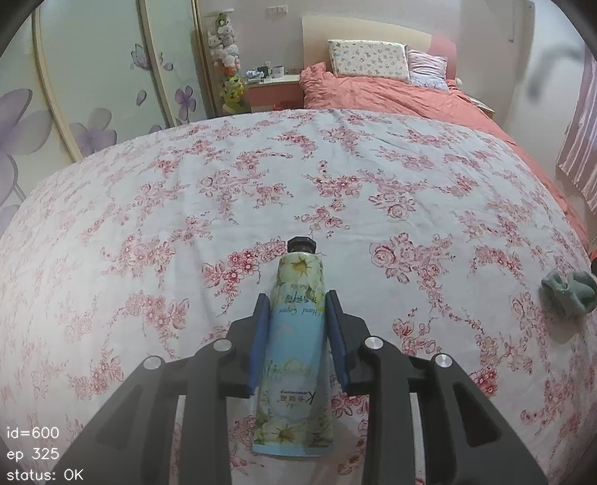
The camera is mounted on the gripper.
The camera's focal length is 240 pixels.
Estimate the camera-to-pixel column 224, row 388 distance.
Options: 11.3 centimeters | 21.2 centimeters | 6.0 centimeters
6.0 centimeters

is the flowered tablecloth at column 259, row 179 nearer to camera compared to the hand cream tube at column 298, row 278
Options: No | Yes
No

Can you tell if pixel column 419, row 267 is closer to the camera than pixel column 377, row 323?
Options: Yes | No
No

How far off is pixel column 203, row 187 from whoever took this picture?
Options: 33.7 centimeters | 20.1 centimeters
20.1 centimeters

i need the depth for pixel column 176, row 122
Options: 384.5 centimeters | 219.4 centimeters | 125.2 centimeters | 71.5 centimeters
125.2 centimeters

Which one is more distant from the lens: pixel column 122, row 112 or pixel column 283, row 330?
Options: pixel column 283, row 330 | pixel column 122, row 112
pixel column 122, row 112

